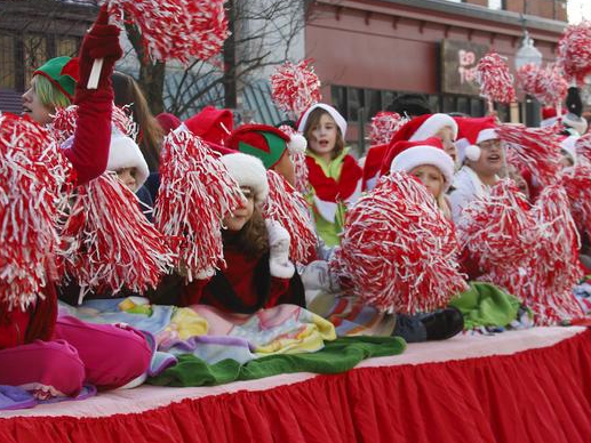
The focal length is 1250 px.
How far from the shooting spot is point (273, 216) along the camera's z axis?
15.0 ft

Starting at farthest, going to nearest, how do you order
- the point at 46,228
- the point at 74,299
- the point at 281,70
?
the point at 281,70
the point at 74,299
the point at 46,228

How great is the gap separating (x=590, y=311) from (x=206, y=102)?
30.8 feet

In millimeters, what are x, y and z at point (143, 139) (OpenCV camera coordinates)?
(-530, -285, 4376)

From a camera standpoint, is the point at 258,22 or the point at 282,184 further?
the point at 258,22

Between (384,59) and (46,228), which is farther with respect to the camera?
(384,59)

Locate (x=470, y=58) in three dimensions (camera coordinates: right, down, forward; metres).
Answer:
(2.07, -1.93, 14.74)

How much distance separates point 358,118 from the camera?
75.3 ft

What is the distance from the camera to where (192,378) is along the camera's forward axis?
347cm

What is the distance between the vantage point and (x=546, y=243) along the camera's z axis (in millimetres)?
4958

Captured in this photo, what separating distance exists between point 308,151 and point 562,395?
2.29 m

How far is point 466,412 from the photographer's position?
4234 millimetres

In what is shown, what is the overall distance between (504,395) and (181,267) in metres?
1.35

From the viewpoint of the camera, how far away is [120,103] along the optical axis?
4597 mm

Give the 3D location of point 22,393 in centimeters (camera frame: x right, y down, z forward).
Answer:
(-66, 42, 307)

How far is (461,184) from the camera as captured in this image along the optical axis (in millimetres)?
5865

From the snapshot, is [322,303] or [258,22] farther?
[258,22]

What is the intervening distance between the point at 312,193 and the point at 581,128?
8.04 feet

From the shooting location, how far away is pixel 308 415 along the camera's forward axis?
365 centimetres

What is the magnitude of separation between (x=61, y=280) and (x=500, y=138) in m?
2.54

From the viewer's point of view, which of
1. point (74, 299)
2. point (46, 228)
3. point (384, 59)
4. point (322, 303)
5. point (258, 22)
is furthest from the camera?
point (384, 59)

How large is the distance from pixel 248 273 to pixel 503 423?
1048 mm

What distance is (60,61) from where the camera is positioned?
14.1 feet
